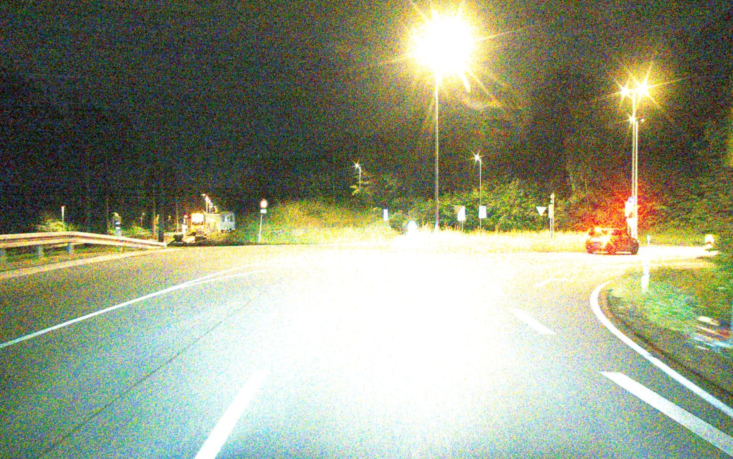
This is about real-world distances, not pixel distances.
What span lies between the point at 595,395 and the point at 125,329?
6.32 m

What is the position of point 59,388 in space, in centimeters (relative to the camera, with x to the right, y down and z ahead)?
(-277, 137, 662)

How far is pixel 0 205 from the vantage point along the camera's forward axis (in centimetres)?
5956

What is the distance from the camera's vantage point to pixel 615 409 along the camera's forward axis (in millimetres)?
6108

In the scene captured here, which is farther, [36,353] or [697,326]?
[697,326]

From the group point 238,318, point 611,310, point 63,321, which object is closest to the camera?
point 63,321

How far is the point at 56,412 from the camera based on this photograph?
5829 millimetres

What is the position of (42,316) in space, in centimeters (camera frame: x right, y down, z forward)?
(-497, 127, 1122)

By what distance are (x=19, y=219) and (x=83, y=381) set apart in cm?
7048

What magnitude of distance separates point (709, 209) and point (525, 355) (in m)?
8.12

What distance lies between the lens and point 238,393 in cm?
647

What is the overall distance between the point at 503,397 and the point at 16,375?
467cm

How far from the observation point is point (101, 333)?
31.1 ft

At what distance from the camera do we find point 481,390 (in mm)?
6694

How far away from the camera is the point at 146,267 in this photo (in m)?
20.9

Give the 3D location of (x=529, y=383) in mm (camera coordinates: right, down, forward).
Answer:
(1614, 1445, 7076)

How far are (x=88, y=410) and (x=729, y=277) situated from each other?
13477 millimetres

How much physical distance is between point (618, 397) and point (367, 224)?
171 ft

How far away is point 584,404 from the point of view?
20.4 ft

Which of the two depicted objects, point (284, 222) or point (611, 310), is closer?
point (611, 310)

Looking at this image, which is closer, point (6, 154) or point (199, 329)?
point (199, 329)

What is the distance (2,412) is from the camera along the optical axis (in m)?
5.78

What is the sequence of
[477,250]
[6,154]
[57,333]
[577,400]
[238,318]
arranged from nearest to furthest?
[577,400], [57,333], [238,318], [477,250], [6,154]
